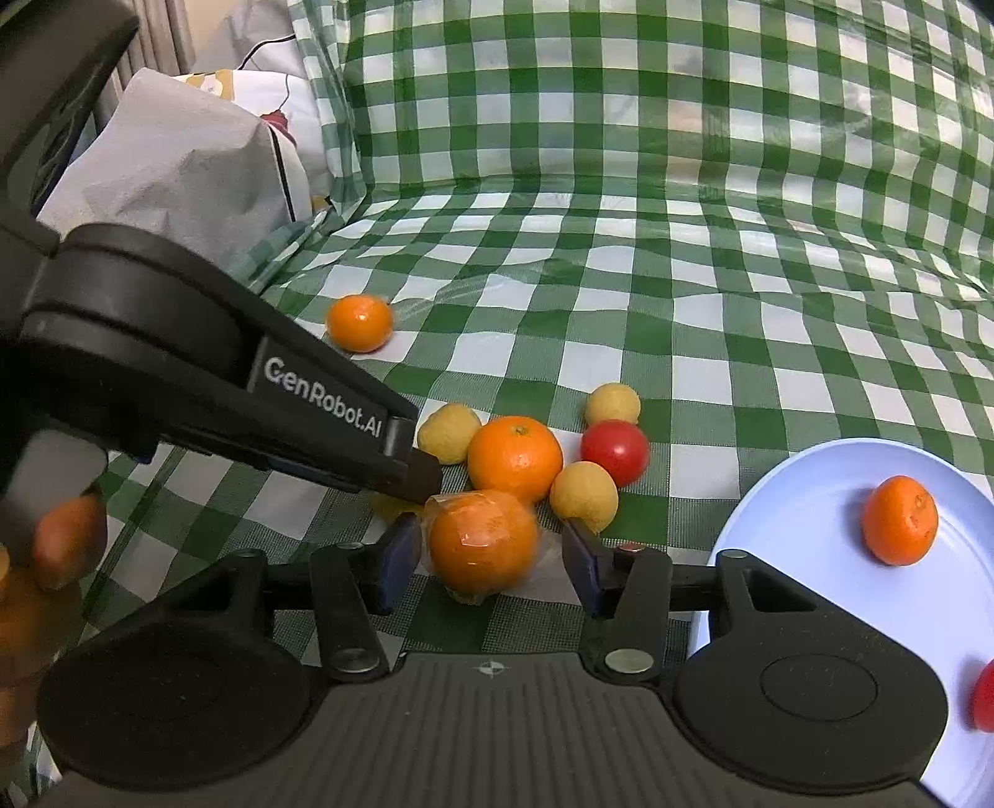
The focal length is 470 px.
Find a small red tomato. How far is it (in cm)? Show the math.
Pixel: (612, 444)
Edge pixels: (589, 428), (645, 470)
Apparent span = √((645 - 589)² + (470 - 428)²) = 70 px
Actual span ≈ 2.9 cm
Depth = focal length · actual span / apparent span = 470 · 2.9 / 70 = 19.5 cm
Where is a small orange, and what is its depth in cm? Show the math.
Pixel: (357, 321)
Edge pixels: (359, 294), (359, 352)
Apparent span = 352 - 294 = 58 px
Actual span ≈ 3.3 cm
Depth = focal length · actual span / apparent span = 470 · 3.3 / 58 = 26.7 cm
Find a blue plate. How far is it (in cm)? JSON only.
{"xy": [799, 517], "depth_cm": 15.6}
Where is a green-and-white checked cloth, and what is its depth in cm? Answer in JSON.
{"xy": [733, 209], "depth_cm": 35.5}
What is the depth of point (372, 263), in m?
0.326
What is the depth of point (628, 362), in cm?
24.1
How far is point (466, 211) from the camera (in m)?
0.397
